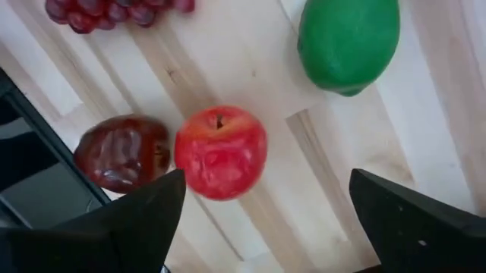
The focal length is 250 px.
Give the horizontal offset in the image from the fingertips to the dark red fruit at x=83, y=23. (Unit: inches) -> The lateral offset of the dark red fruit at x=83, y=23 from the gripper fingertips is 5.5in left.
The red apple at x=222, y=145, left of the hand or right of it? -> To center on the red apple at x=222, y=145, the arm must translate left.
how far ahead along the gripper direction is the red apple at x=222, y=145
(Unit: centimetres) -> The red apple at x=222, y=145 lies ahead of the gripper tips, along the gripper axis, by 7.5cm.
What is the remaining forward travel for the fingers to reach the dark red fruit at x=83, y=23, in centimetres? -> The dark red fruit at x=83, y=23 lies ahead of the gripper tips, along the gripper axis, by 12.3cm.
